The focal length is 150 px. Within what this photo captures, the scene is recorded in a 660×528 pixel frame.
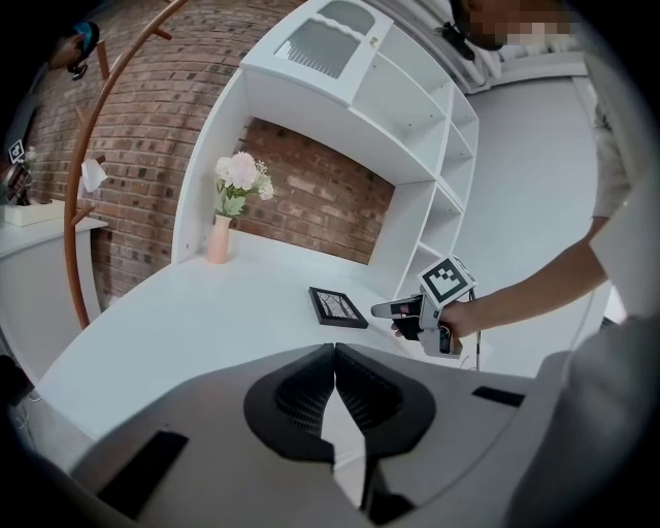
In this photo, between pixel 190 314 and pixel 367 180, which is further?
pixel 367 180

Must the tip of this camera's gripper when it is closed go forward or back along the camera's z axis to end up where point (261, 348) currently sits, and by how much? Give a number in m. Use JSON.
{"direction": "forward", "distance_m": 0.089}

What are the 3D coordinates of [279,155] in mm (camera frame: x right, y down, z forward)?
(-216, -452, 546)

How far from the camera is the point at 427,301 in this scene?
222 millimetres

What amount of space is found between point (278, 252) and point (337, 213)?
1.080 feet

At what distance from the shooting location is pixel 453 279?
201 millimetres

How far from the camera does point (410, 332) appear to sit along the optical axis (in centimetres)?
27.6

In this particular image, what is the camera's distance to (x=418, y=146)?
0.56 meters

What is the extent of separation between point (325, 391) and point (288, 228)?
646 mm

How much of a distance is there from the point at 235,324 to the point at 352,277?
23.38 inches

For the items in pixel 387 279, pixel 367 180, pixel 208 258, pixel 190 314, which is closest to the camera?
pixel 190 314

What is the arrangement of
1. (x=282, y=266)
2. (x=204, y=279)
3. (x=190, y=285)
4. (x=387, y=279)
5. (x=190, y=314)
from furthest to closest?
(x=387, y=279)
(x=282, y=266)
(x=204, y=279)
(x=190, y=285)
(x=190, y=314)

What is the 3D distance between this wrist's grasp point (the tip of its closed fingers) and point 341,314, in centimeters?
24.2

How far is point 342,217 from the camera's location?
0.73 metres

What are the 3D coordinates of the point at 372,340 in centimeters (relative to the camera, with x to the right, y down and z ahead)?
(8.6, 16.2, 30.8)

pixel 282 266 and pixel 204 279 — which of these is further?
pixel 282 266

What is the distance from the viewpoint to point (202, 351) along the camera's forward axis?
150 mm

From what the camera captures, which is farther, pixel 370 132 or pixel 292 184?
pixel 292 184

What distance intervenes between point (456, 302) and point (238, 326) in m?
0.35

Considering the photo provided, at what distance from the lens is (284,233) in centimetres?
65.8

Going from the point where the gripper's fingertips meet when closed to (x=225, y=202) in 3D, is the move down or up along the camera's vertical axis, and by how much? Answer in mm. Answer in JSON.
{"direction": "up", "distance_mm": 208}

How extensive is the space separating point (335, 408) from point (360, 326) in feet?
0.64

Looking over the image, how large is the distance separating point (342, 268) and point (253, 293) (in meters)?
0.46

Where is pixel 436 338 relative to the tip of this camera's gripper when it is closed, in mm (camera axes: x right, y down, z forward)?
(164, 69, 106)

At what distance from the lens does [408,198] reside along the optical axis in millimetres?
606

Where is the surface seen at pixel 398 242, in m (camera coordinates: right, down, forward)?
(0.275, -0.092, 0.619)

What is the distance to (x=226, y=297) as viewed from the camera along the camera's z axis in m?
0.27
